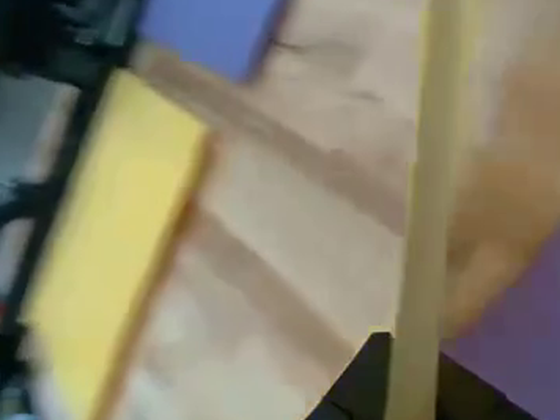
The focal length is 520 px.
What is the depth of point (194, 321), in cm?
40.0
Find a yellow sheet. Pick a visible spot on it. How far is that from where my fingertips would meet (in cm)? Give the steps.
Where the fingertips would meet: pixel (405, 360), depth ≈ 10.9 cm
Yellow sheet: pixel (140, 161), depth ≈ 48.7 cm
Forward = object depth − fingertip depth = 48.7 − 10.9 = 37.8 cm
Right of the fingertips ≈ -21.5 cm
Down from the fingertips ≈ -12.4 cm
Distance = √(forward² + right² + down²) = √(37.8² + (-21.5)² + (-12.4)²) = 45.2 cm
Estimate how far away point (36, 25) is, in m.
0.507
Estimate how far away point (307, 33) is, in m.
0.364
